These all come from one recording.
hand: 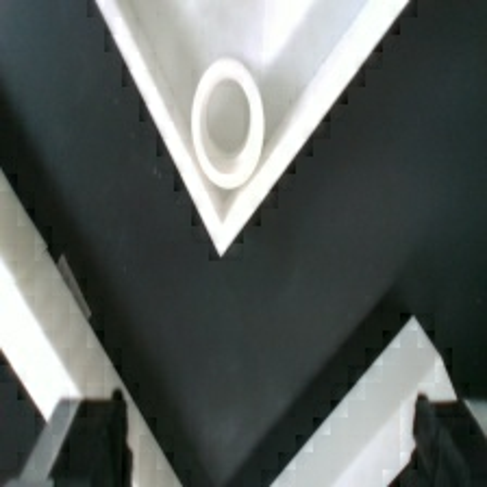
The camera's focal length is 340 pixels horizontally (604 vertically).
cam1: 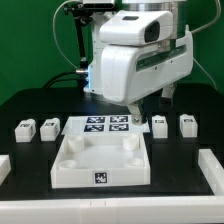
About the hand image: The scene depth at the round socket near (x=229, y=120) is 17.0 cm.
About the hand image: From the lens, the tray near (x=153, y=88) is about 14.0 cm away.
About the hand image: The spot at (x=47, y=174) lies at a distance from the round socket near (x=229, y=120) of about 9.6 cm.
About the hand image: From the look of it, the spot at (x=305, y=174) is 18.2 cm from the camera.
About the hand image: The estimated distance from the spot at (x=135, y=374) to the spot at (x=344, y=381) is 12.3 cm.
